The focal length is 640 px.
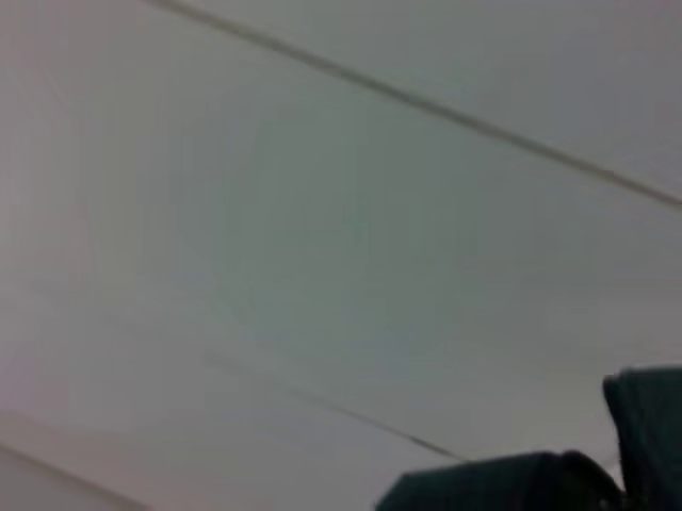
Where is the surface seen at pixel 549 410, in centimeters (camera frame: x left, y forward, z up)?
(-14.1, 45.6, -10.7)

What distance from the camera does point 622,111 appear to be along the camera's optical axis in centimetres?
27.2

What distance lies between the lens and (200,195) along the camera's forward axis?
407mm

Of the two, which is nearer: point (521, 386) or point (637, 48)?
point (637, 48)

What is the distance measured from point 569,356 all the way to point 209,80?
26.8 centimetres

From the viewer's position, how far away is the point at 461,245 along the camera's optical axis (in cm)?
36.1

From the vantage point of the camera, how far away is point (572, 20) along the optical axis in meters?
0.252

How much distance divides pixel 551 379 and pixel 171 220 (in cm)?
27.6

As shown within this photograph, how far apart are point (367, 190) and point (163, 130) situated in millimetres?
124

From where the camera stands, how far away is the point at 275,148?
0.354 m

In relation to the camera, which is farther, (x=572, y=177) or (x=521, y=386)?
(x=521, y=386)

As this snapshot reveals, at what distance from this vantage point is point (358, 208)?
367 mm

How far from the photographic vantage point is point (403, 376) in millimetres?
495

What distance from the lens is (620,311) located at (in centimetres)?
36.0

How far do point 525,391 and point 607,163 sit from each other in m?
0.207

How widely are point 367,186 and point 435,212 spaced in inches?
1.56

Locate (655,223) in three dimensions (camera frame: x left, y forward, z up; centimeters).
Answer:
(-14.5, 30.8, 1.6)

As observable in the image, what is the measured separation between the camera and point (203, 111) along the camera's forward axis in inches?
13.83

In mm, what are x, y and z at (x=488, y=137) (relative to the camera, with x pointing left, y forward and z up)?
(-66, 303, 56)
